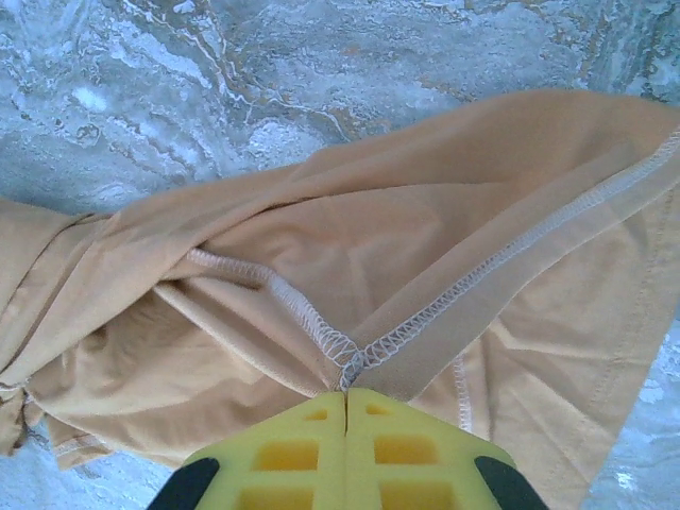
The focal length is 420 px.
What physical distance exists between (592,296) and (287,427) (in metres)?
0.187

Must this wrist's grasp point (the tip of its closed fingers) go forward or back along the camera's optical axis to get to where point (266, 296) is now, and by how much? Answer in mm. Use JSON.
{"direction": "forward", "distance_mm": 116}

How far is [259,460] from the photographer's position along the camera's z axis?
0.069m

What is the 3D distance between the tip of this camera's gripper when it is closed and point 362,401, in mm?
11

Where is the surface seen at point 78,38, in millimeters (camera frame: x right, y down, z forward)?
(-192, -158, 299)

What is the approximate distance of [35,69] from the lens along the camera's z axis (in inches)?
12.29

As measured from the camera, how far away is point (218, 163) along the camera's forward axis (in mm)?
271

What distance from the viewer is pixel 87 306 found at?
0.240 metres

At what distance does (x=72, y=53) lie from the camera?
0.301 meters

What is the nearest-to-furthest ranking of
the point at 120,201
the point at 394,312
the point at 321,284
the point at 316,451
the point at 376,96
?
the point at 316,451, the point at 394,312, the point at 321,284, the point at 376,96, the point at 120,201

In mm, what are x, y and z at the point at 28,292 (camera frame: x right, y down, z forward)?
(-195, 23, 255)

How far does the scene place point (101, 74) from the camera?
11.61 inches

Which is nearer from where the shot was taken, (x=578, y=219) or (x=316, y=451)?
(x=316, y=451)

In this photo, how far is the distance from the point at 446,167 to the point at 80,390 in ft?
0.841

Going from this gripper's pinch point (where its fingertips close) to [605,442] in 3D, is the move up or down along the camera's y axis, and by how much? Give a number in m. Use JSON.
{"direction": "down", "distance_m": 0.059}

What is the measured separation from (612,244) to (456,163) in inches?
3.35

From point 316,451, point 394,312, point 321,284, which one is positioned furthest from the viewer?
point 321,284

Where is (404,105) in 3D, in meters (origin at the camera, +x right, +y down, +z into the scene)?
(0.036, -0.085, 0.235)

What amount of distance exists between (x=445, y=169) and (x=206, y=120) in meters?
0.161

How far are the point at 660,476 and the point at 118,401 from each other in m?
0.302

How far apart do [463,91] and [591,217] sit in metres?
0.095

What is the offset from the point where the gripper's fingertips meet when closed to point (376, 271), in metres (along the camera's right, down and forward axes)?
(0.017, -0.027, 0.119)

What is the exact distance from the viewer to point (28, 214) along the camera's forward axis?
0.876ft

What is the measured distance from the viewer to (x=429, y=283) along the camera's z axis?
166 millimetres

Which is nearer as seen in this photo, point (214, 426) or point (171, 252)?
point (171, 252)

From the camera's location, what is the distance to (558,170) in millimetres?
202

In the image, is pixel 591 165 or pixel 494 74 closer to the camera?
pixel 591 165
